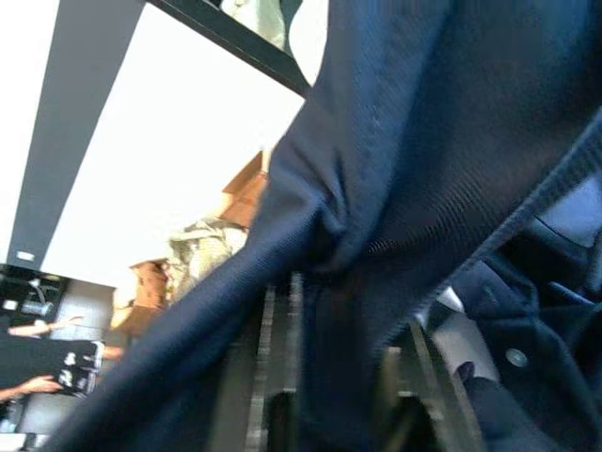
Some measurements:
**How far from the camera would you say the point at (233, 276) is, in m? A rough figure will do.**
around 0.08 metres

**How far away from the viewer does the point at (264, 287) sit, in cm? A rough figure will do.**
around 8 centimetres

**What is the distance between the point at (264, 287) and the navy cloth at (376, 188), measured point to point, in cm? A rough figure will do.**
around 3 centimetres

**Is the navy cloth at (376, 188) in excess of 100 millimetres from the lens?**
nope

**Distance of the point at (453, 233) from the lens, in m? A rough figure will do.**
around 0.07 metres

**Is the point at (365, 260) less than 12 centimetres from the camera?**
yep

